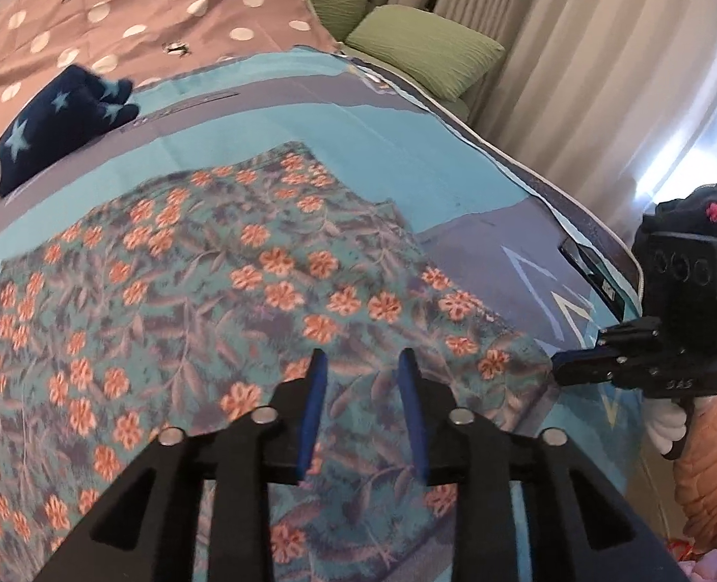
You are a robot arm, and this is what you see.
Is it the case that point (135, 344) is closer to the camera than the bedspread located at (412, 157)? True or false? true
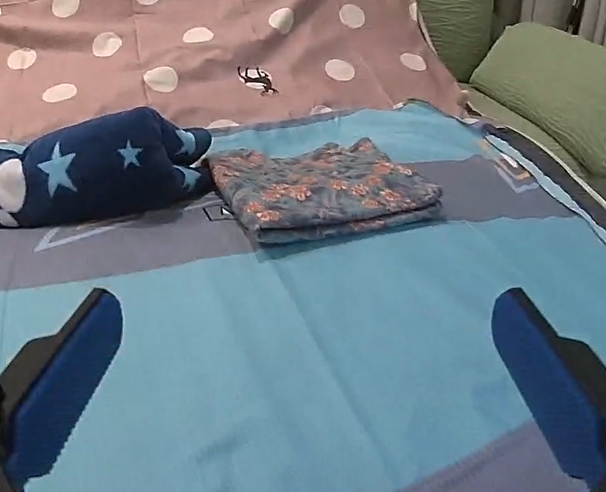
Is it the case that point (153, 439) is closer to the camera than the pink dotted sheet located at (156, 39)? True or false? true
